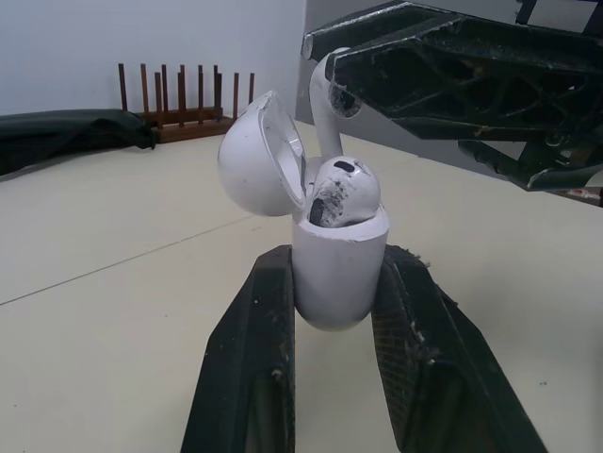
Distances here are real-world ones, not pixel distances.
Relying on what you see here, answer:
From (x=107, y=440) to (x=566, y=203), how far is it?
535 millimetres

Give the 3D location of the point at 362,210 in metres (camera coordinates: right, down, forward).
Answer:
(0.012, -0.003, 0.071)

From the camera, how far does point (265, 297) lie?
0.069 m

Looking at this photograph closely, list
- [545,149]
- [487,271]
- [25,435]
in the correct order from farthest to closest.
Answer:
[487,271] > [25,435] > [545,149]

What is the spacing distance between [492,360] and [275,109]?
0.202 feet

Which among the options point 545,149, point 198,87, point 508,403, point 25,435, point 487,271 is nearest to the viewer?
point 508,403

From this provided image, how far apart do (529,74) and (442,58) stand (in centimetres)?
2.1

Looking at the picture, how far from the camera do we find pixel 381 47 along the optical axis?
0.240ft

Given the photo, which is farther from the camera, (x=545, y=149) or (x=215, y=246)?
(x=215, y=246)

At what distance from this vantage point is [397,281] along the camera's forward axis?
73mm

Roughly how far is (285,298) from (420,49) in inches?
2.21

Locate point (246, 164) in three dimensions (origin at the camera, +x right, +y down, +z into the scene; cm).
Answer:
(-1.0, -1.1, 6.8)

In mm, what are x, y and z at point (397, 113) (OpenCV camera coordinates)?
(21, -25, 81)

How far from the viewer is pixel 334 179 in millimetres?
72

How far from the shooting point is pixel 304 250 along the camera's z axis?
0.242ft

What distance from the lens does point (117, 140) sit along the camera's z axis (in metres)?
0.482

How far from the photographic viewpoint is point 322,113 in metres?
0.079

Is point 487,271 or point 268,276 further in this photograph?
point 487,271

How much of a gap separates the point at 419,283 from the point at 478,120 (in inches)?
1.65

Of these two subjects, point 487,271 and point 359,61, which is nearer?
point 359,61

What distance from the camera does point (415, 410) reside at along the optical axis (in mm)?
63

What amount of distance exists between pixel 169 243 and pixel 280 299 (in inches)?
9.38

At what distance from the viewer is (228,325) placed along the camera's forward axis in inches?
2.57
